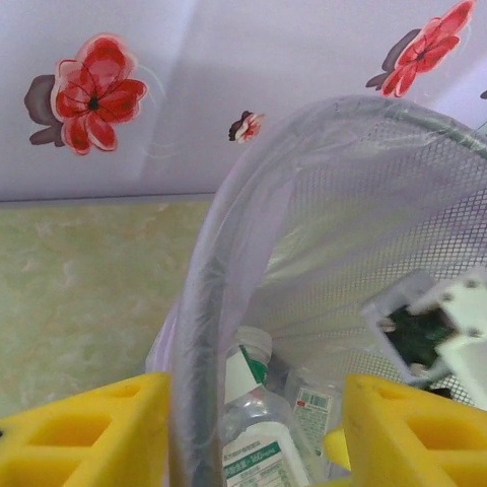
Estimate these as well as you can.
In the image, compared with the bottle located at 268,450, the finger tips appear higher.
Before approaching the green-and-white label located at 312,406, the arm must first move 4.2 centimeters to the right and 19.0 centimeters down.
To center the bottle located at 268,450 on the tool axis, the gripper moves 0.8 centimeters to the right and 21.1 centimeters down.
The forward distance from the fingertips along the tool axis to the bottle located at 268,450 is 11.7 centimeters.
